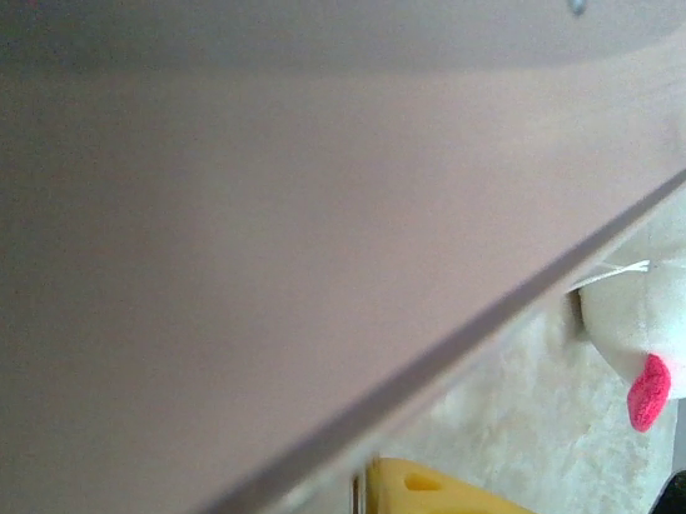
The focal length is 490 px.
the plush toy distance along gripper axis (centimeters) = 13.6
